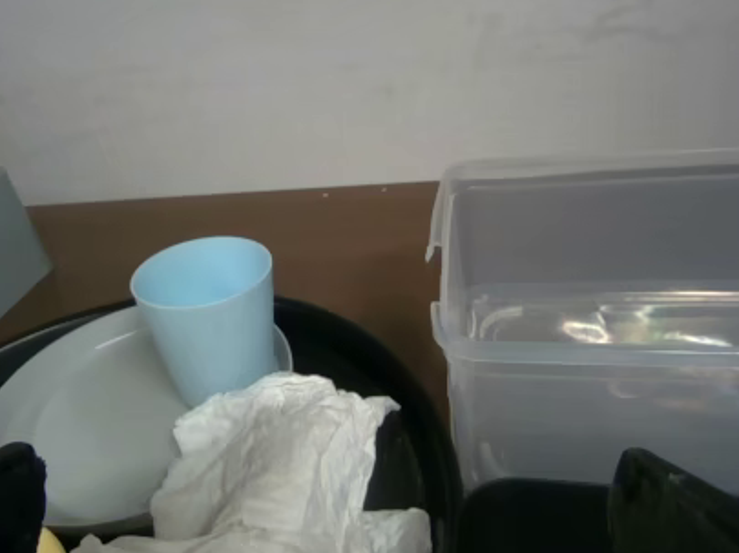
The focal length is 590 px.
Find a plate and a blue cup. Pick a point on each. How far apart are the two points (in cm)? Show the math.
Plate: pixel (86, 404), depth ≈ 37.5 cm
Blue cup: pixel (201, 285), depth ≈ 34.6 cm
Offset in the image plane ≈ 11.1 cm
Depth offset = 37.5 - 34.6 = 2.9 cm
Distance = √(offset in the image plane² + depth offset²) = √(11.1² + 2.9²) = 11.5 cm
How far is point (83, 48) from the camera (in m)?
0.610
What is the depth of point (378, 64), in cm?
56.7
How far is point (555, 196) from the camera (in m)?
0.359
